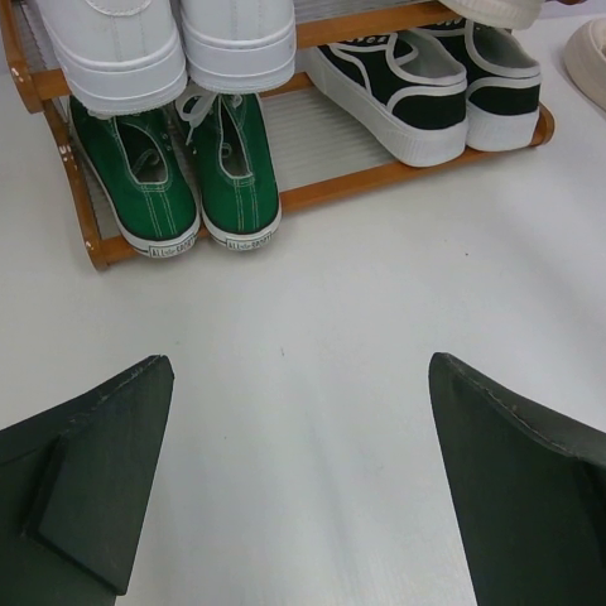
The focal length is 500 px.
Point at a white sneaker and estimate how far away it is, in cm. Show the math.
Location: (116, 47)
Edge pixels: (57, 57), (183, 57)
Size in the image = 183 - 57 = 126 px
True size ≈ 7.4 cm
Depth = focal length × true size / size in the image = 500 × 7.4 / 126 = 29.4 cm
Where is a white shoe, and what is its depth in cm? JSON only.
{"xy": [493, 18], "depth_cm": 35.6}
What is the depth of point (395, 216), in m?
0.487
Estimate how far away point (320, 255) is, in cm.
45.8
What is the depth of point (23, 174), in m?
0.494
